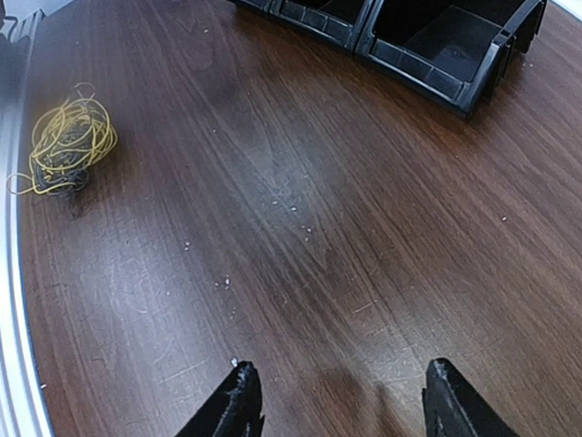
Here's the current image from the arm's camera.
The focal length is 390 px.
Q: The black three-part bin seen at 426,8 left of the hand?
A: no
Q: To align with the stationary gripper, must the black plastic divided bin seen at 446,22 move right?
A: no
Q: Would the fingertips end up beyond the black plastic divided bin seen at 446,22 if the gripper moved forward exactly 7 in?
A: no
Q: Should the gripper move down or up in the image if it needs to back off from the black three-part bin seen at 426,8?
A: down
